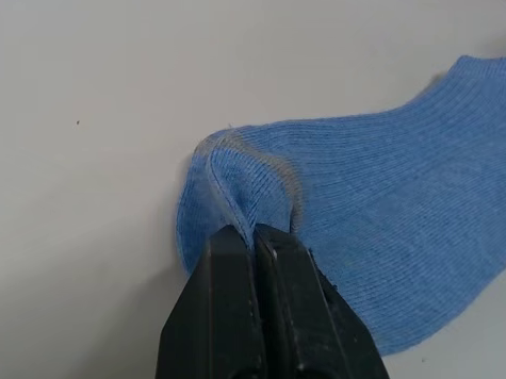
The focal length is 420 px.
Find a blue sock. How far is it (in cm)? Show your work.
Position in the image: (413, 200)
Edges: (351, 117), (420, 341)
Size in the image = √((420 − 351)² + (341 − 117)²) = 234 px
Physical size ≈ 8.1 cm
Distance from the camera = focal length × physical size ÷ size in the image = 420 × 8.1 ÷ 234 = 14.5 cm
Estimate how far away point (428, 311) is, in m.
0.127
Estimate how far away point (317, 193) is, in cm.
13.5
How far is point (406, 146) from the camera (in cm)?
16.3
